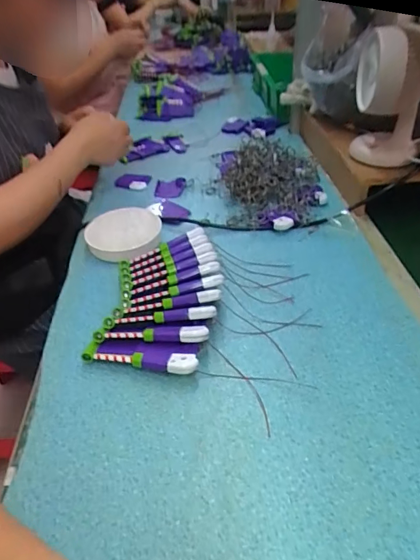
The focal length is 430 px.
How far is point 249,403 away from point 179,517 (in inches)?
4.69

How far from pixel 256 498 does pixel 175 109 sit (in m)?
1.110

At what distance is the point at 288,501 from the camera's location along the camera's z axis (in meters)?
0.337

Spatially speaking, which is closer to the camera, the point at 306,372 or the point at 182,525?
the point at 182,525

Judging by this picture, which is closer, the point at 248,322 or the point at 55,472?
the point at 55,472

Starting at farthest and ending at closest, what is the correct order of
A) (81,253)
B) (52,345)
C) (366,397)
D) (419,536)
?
(81,253), (52,345), (366,397), (419,536)

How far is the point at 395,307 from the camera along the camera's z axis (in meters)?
0.506

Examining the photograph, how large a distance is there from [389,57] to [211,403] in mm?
532

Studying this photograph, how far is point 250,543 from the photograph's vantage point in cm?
31.4

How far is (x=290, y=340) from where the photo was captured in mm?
472

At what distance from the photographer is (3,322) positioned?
29.62 inches

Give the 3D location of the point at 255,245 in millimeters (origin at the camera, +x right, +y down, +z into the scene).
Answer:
(68, -52, 639)

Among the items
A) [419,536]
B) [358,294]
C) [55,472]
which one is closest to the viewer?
[419,536]

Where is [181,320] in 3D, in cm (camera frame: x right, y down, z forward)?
(-3.1, 4.3, 45.9)

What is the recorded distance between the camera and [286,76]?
4.327 feet

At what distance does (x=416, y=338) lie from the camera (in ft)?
1.549

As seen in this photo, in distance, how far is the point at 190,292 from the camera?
0.484 meters

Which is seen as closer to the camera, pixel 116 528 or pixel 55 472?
pixel 116 528

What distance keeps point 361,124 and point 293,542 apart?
2.515 feet

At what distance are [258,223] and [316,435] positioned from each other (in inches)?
14.31

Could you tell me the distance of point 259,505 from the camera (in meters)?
0.335

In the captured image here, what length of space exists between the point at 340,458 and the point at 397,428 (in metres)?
0.063

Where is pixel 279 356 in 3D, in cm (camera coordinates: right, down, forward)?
(7.3, 8.0, 45.3)
